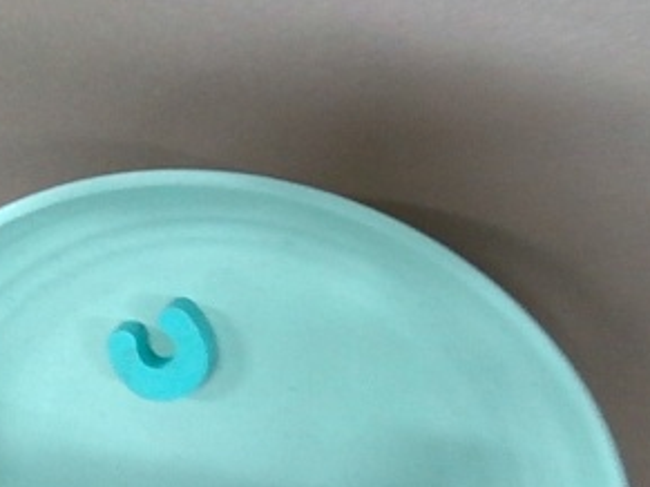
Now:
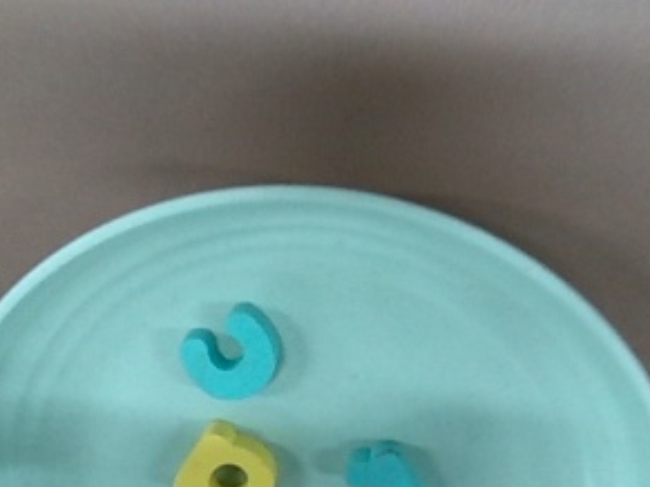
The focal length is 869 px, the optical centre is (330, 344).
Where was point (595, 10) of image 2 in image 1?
[580, 20]
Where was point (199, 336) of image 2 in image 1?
[130, 329]
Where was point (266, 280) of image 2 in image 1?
[207, 275]
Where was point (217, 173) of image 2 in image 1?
[165, 156]
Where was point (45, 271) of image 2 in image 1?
out of view
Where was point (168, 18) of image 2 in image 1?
out of view
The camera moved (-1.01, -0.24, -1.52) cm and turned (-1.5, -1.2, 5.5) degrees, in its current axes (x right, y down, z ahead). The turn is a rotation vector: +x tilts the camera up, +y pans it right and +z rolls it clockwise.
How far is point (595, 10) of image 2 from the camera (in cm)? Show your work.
Match in image 1: (580, 20)
Lens distortion: small
Corrected for the turn = (580, 20) rotated by (1.5, 1.2, -5.5) degrees = (569, -32)
Disparity in y = -32 − 10 = -42 px
Pixels from centre = -32 − 344 = -376 px
Depth = (focal length × move down − pixels from centre × move ahead) / disparity = (869 × (-0.24) − (-376) × (-1.52)) / (-42) = (-208.56 − 571.52) / (-42) = -780.08 / (-42) = 18.6 cm
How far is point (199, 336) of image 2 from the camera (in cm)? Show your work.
Match in image 1: (130, 329)
Lens distortion: small
Corrected for the turn = (130, 329) rotated by (1.5, 1.2, -5.5) degrees = (147, 325)
Disparity in x = 147 − 199 = -52 px
Pixels from centre = 147 − 330 = -183 px
Depth = (focal length × move right − pixels from centre × move ahead) / disparity = (869 × (-1.01) − (-183) × (-1.52)) / (-52) = (-877.69 − 278.16) / (-52) = -1155.85 / (-52) = 22.2 cm
